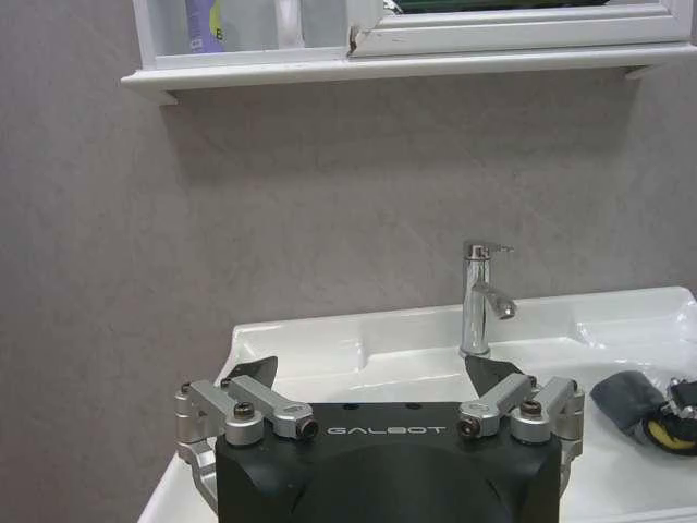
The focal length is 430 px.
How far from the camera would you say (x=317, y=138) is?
685 millimetres

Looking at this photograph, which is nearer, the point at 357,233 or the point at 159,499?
the point at 159,499

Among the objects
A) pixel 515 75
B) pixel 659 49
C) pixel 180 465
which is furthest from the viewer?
pixel 515 75

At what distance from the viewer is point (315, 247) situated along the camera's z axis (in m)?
0.716

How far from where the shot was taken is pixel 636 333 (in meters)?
0.704

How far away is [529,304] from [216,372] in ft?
1.826

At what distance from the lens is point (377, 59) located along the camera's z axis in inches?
22.36

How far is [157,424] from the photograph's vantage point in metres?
0.756

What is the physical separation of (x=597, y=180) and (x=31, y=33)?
0.926 metres

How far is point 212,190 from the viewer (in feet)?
2.257

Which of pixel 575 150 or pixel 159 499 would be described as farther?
pixel 575 150

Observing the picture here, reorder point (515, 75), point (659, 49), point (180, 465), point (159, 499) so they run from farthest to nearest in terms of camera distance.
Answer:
point (515, 75), point (659, 49), point (180, 465), point (159, 499)

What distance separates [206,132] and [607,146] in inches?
26.16

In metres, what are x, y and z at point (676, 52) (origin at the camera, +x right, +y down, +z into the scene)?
(0.452, -0.298, 0.591)

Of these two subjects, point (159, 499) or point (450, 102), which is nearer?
point (159, 499)

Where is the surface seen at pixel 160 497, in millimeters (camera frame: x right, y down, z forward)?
(-161, 195, 360)

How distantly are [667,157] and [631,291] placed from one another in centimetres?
23.9

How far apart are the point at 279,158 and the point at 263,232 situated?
0.402ft

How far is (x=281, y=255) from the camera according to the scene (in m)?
0.715

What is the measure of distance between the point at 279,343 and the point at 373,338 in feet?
0.510

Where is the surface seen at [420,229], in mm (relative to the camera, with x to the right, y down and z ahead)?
(118, -65, 724)

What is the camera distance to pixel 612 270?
0.765m

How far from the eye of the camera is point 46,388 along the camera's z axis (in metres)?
0.731
